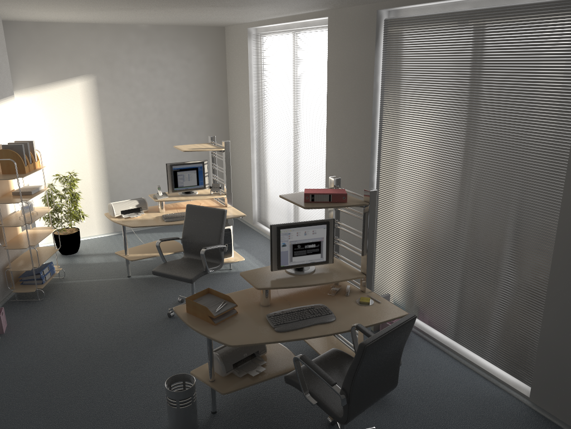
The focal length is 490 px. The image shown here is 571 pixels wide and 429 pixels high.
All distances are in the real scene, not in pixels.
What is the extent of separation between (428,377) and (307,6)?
3.58 metres

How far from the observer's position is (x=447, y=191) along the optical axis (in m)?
4.22

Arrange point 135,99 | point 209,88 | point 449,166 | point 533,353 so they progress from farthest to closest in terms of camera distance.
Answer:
point 209,88 → point 135,99 → point 449,166 → point 533,353

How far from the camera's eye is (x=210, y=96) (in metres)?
7.70

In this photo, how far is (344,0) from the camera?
172 inches

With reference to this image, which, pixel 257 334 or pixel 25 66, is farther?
pixel 25 66

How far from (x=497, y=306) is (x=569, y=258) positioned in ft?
2.70

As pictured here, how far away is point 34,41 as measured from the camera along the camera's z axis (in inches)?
251

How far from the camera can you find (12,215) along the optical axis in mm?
5479

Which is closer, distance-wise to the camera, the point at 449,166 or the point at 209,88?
the point at 449,166

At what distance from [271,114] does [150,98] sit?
1873 mm

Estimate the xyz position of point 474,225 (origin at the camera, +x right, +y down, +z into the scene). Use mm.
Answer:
(1537, 93, 4028)

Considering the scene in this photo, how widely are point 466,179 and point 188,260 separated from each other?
286 cm

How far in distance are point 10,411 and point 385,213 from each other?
11.9 feet

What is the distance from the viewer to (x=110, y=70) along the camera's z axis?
690cm

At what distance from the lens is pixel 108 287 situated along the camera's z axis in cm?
572

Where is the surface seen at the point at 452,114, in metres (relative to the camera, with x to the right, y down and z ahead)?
(1.37, -0.82, 4.05)

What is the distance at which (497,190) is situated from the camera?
12.4ft

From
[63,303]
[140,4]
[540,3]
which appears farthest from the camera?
[63,303]

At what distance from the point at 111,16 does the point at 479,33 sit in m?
4.08

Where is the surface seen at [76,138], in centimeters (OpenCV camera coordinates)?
(-292, -106, 691)

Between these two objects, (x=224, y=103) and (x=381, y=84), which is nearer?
(x=381, y=84)

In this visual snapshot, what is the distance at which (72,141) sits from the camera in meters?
6.89
